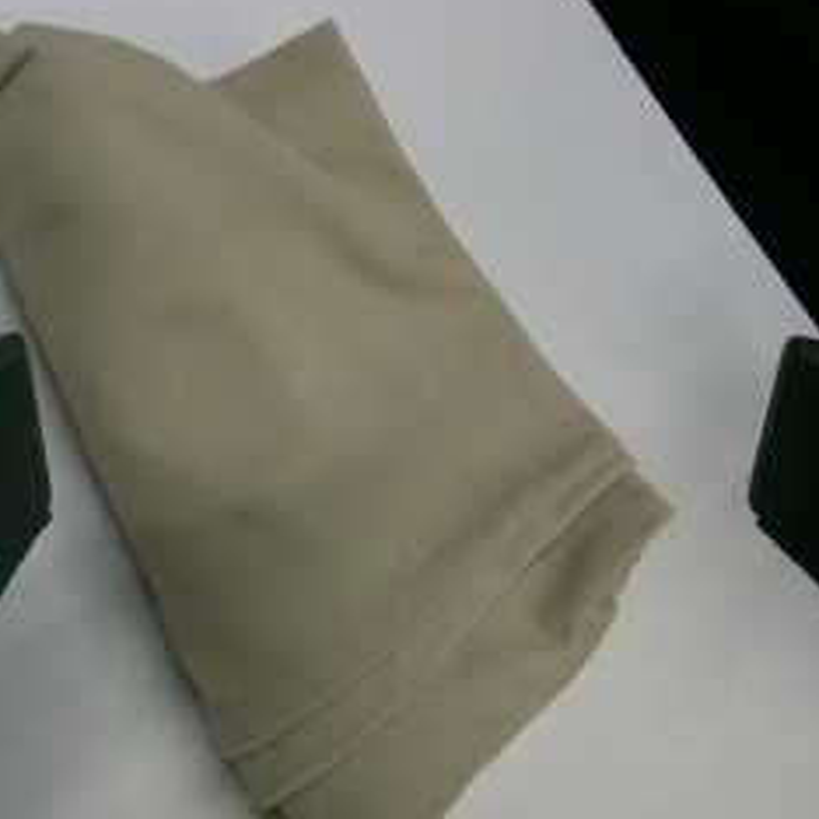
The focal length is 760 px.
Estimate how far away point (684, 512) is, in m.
0.280
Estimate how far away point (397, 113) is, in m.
0.294
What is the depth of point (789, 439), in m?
0.081
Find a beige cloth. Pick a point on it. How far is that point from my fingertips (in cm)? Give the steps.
Where the fingertips would meet: at (415, 442), depth ~ 11.2 cm
Beige cloth: at (390, 512), depth ~ 15.3 cm
Forward = object depth - fingertip depth = 15.3 - 11.2 = 4.1 cm
Right of the fingertips ~ -0.1 cm
Down from the fingertips ~ 1.7 cm
Distance = sqrt(forward**2 + right**2 + down**2) = sqrt(4.1**2 + (-0.1)**2 + 1.7**2) = 4.4 cm
